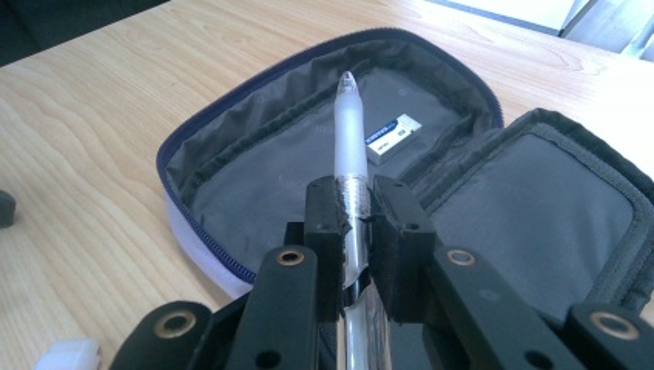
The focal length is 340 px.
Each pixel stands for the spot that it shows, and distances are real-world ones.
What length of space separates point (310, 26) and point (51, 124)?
0.265 m

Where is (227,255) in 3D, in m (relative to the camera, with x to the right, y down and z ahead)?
(-0.044, 0.032, 0.149)

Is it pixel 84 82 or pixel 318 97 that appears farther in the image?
pixel 84 82

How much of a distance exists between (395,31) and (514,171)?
13.8 cm

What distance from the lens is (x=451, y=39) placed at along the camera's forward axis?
339 millimetres

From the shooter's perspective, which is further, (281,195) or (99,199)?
(99,199)

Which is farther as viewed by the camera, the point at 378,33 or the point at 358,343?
the point at 378,33

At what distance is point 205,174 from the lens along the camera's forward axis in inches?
8.33

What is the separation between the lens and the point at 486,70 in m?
0.302

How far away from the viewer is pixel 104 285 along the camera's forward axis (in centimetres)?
18.8

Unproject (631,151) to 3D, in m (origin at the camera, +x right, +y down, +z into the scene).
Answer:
(0.212, -0.023, 0.232)

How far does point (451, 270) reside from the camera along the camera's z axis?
6.5 centimetres

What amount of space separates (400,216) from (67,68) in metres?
0.410

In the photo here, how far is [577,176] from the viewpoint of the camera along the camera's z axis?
191 mm

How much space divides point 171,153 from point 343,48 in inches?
5.86

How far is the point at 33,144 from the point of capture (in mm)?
270

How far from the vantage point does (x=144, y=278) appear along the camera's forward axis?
0.622 ft
